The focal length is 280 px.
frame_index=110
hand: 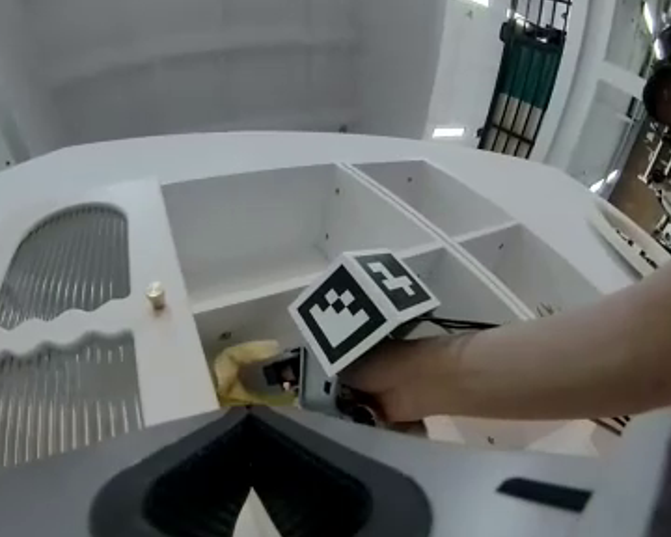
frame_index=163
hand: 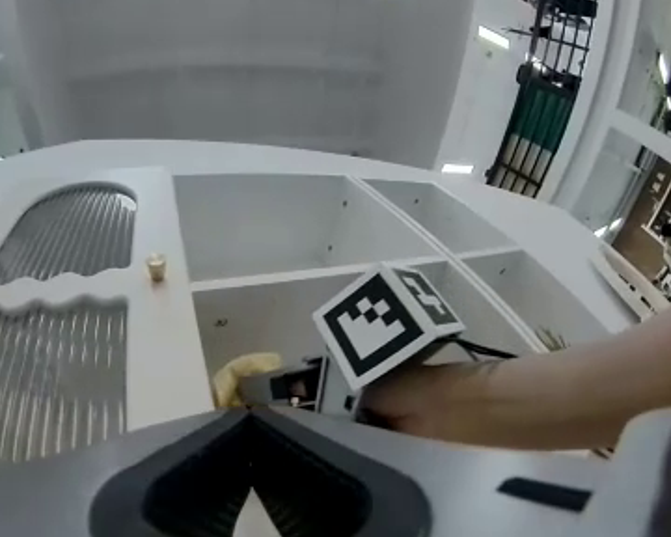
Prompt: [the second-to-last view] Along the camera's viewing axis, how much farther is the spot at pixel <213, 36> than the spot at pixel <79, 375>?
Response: About 2.25 meters

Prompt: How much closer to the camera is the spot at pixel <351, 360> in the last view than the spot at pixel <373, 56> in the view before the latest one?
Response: 3.34 meters

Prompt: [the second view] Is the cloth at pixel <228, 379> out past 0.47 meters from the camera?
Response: No

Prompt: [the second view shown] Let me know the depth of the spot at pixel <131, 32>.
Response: About 1.90 meters

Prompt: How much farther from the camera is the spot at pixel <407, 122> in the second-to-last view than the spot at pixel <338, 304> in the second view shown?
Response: 4.29 meters

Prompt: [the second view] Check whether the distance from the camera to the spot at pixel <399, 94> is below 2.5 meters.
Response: No

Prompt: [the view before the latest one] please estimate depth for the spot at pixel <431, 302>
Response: About 0.23 meters

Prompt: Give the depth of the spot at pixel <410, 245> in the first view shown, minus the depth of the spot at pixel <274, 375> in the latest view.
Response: 0.29 meters

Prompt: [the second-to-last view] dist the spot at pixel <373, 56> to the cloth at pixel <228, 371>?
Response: About 4.53 meters

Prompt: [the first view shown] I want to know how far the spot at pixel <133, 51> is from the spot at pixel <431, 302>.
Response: About 3.69 meters

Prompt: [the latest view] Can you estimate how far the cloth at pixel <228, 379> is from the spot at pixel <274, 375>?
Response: About 0.07 meters

